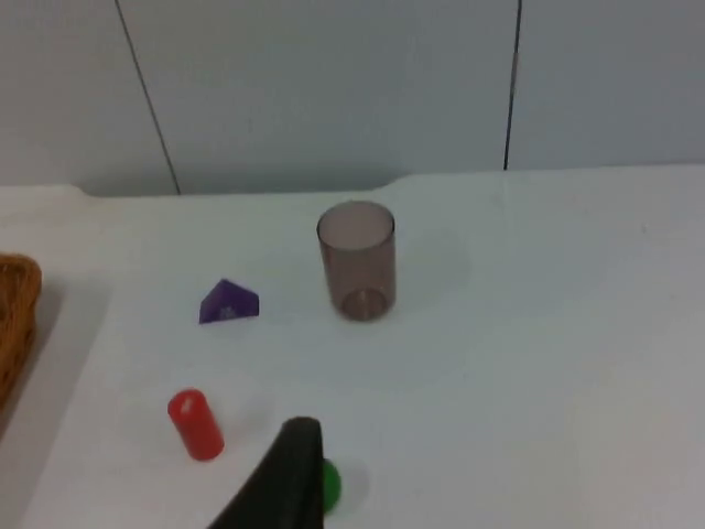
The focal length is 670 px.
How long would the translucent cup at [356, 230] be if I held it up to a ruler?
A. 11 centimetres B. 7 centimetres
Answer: A
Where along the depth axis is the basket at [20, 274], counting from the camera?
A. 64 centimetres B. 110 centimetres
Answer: A
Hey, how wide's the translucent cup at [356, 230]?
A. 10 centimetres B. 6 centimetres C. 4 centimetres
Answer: B
